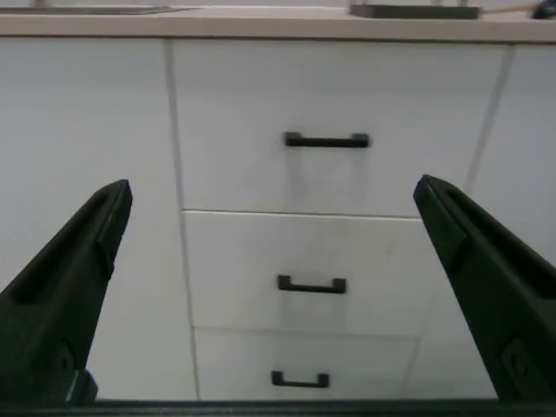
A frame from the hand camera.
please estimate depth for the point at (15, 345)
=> From the viewpoint of this photo, the point at (15, 345) is 66 mm away.
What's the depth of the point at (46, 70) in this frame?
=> The distance between the camera and the point at (46, 70) comes out to 416 mm.
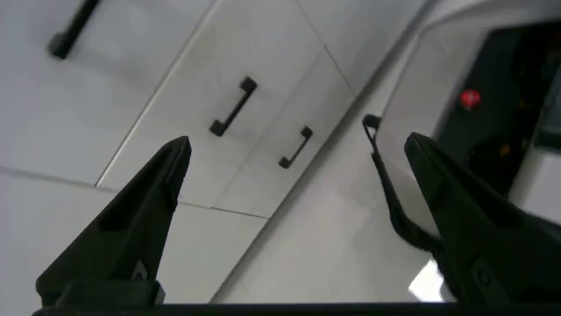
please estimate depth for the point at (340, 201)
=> From the viewpoint of this photo, the point at (340, 201) is 718 mm away.
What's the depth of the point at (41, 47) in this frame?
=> The distance between the camera and the point at (41, 47) comes out to 262 mm.
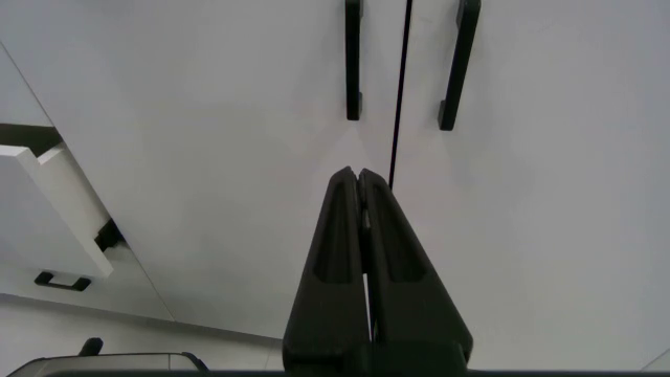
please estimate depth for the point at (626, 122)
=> From the viewpoint of this photo, the point at (626, 122) is 261 mm away.
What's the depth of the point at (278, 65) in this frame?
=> The distance between the camera and the point at (278, 65) comes out to 286 mm.
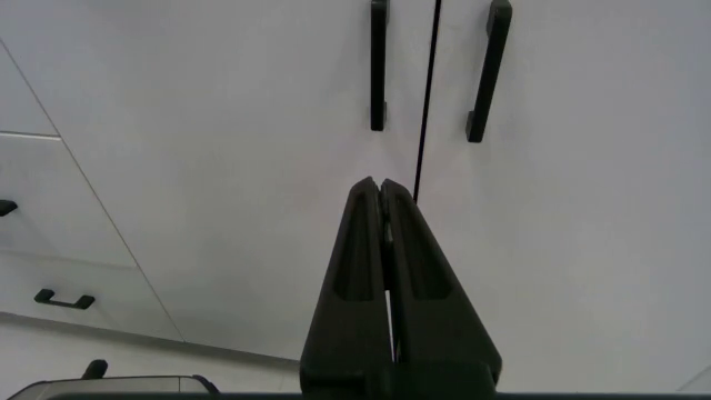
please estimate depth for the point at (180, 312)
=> From the viewpoint of this photo, the point at (180, 312) is 576 mm away.
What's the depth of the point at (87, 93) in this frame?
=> The distance between the camera and the point at (87, 93) comes out to 329 mm.
